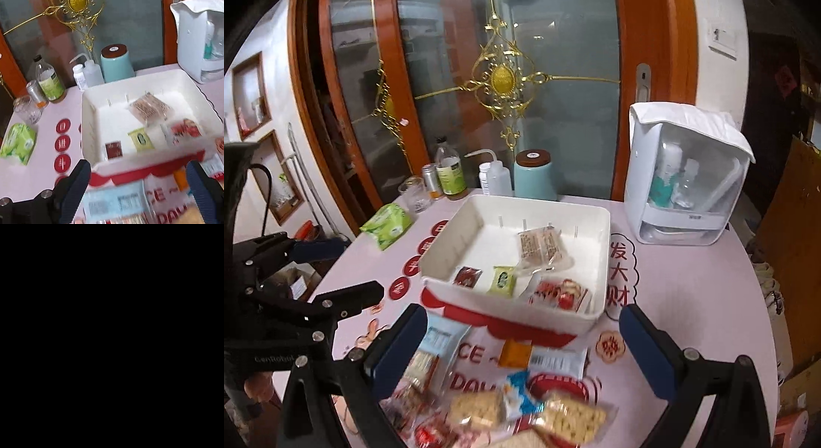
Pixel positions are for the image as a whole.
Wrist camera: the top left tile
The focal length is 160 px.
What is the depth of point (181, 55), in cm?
53.8
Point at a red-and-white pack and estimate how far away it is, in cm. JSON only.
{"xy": [185, 129], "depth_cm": 36.6}
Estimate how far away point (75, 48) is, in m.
0.523
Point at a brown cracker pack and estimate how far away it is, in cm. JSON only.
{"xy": [150, 107], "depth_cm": 43.4}
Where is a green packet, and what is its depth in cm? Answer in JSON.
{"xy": [140, 138], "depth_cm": 40.6}
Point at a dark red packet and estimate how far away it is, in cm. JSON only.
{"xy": [114, 149], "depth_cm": 40.2}
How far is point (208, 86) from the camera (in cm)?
53.1
